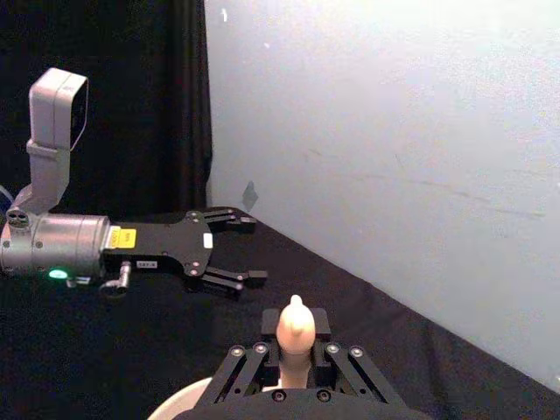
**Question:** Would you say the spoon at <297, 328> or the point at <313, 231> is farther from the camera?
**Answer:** the point at <313, 231>

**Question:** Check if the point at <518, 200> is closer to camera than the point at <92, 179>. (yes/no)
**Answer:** yes

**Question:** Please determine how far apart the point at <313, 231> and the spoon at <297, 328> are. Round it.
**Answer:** 52 cm

